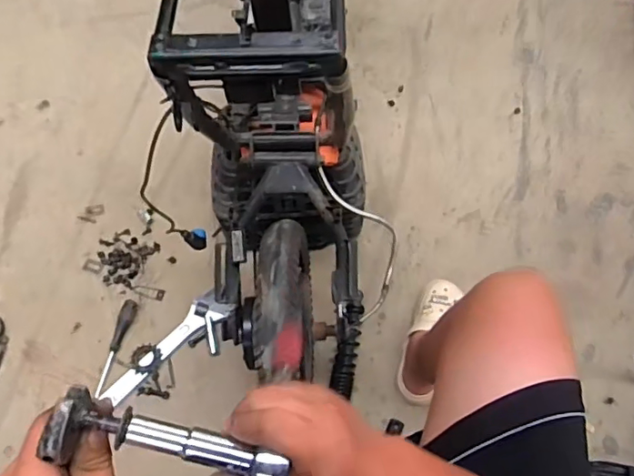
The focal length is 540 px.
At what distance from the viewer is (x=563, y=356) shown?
56.9 centimetres

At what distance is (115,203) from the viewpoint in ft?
4.364

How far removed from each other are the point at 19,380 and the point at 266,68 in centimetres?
87.9

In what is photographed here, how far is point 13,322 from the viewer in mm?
1198

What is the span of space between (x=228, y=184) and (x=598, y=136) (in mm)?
937

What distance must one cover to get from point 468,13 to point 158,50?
1.236 m

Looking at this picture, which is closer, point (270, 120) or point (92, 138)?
point (270, 120)

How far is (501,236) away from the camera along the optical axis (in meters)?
1.234

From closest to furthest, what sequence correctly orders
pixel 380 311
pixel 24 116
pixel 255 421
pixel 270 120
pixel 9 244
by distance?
pixel 255 421, pixel 270 120, pixel 380 311, pixel 9 244, pixel 24 116

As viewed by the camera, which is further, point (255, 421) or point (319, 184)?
point (319, 184)

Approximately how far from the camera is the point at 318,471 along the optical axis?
1.133 ft

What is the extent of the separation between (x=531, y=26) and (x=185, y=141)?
3.330 ft

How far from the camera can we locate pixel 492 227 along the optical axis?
4.103 ft

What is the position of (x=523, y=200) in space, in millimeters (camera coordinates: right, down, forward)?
(498, -86, 1277)

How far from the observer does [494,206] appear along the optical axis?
128.4 cm

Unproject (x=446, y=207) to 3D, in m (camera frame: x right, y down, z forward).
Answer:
(0.309, -0.067, 1.274)

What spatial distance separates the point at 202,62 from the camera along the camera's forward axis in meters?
0.626

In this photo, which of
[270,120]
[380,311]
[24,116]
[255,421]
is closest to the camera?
[255,421]

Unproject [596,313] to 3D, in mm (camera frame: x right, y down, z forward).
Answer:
(607, 165, 1120)

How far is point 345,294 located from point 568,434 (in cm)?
46.7

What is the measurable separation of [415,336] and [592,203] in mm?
597

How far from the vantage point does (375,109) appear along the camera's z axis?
1448 millimetres

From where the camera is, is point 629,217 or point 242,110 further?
point 629,217
